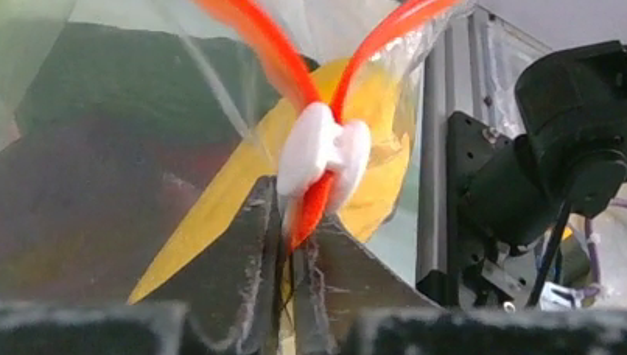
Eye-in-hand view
**Question:** Is the surface at (542, 161) more remote from the camera than the surface at (232, 271)?
**Answer:** Yep.

**Question:** distance camera the surface at (612, 158)
Measure in centimeters. Reply in plain English.
**Answer:** Its depth is about 39.6 cm.

**Question:** How far back from the lens is the surface at (279, 56)? Measure in centimeters. Reply in plain English.
**Answer:** It's roughly 11.3 cm from the lens.

**Question:** Depth to the surface at (330, 318), please. Measure in centimeters. Reply in plain English.
**Answer:** 7.8 cm or so.

**Question:** Let me know whether the surface at (528, 301) is farther from the camera than 30 cm.
**Answer:** Yep.

**Question:** How far off is the surface at (546, 61) from whoever took this picture? Measure in centimeters. Reply in plain English.
**Answer:** It's roughly 42.4 cm from the lens.

